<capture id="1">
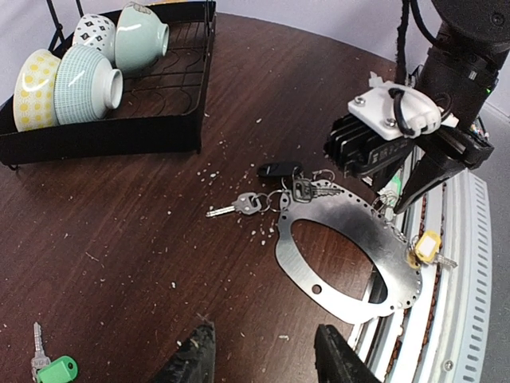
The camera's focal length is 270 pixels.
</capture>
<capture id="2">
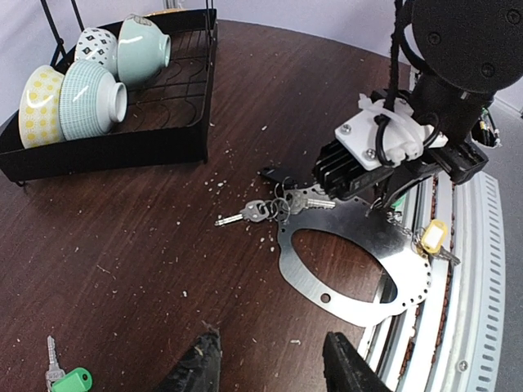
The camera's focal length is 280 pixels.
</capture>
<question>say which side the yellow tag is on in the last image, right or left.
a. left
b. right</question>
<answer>b.</answer>
